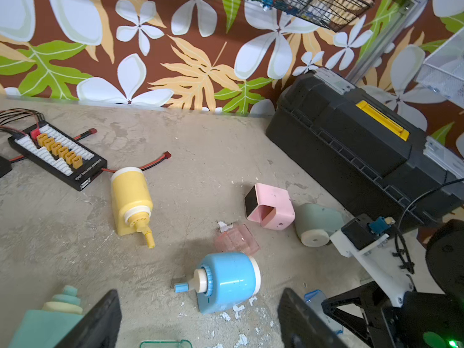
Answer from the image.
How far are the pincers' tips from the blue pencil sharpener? 0.167 m
